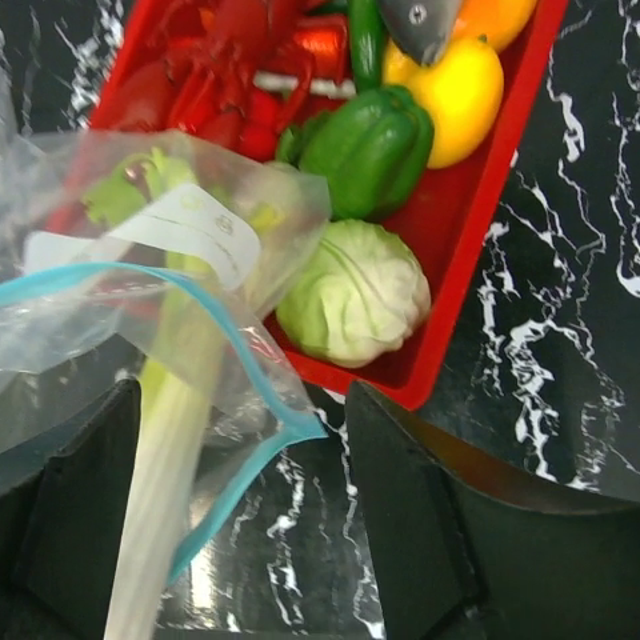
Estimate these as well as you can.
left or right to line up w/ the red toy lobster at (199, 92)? Left.
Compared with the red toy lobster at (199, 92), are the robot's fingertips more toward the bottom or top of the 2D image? Bottom.
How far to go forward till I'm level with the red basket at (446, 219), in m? 0.228 m.
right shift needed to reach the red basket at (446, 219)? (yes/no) Yes.
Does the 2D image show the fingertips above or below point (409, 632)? Above.
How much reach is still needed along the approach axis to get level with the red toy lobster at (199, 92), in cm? 27.3 cm.
